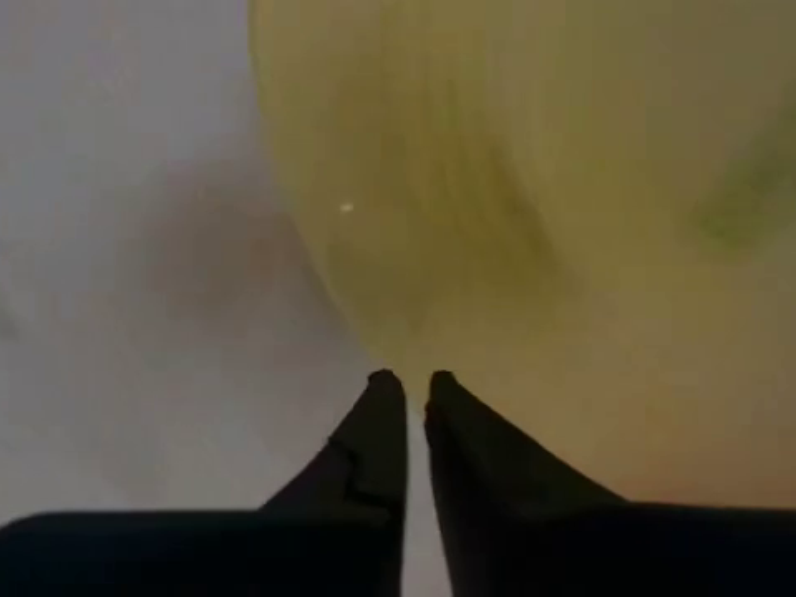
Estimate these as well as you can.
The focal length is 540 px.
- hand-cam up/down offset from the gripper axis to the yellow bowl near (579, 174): up: 0.04 metres
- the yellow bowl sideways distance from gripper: right: 0.03 metres
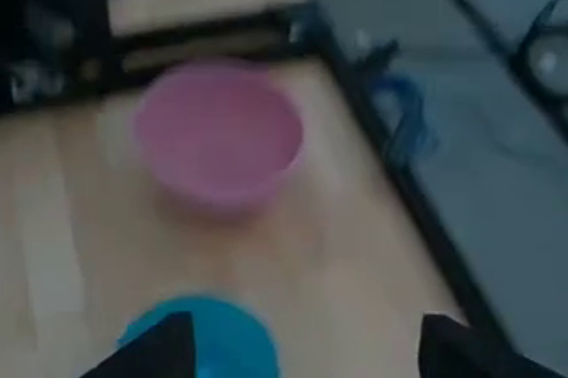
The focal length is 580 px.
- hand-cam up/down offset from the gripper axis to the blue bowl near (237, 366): down: 0.20 metres
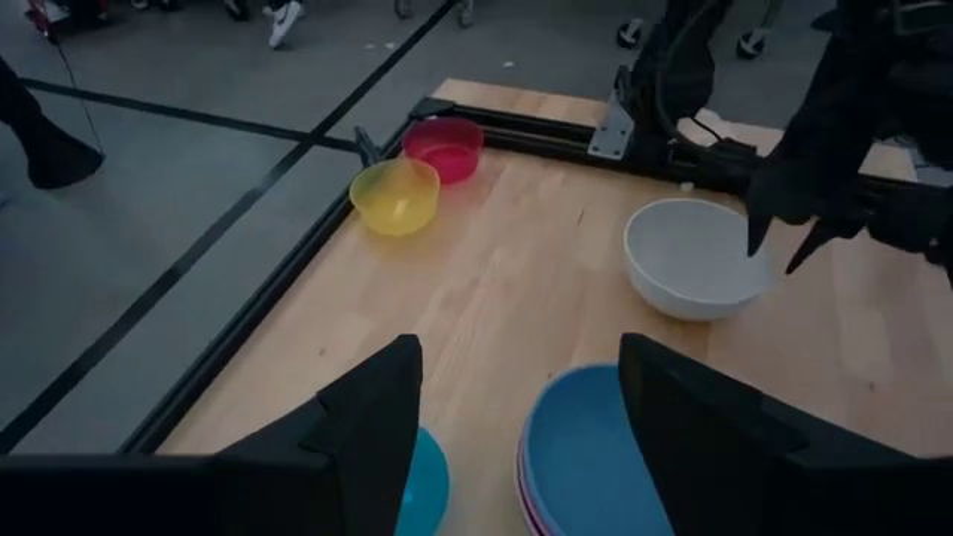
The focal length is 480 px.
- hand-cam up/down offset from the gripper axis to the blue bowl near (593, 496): down: 0.22 metres
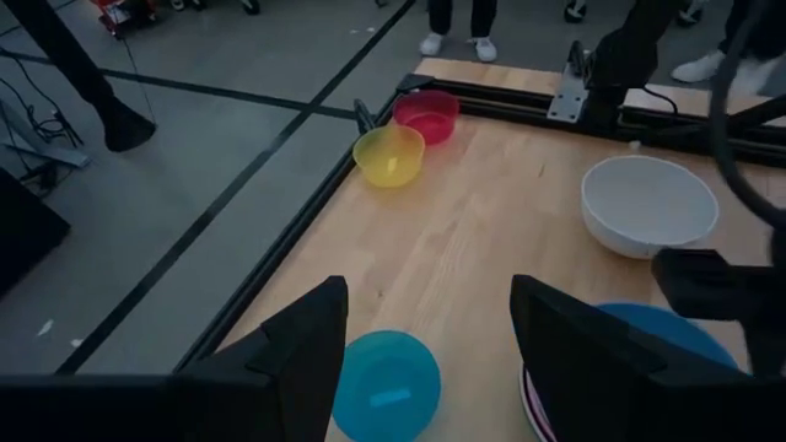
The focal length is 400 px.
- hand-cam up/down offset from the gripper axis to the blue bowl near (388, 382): down: 0.27 metres
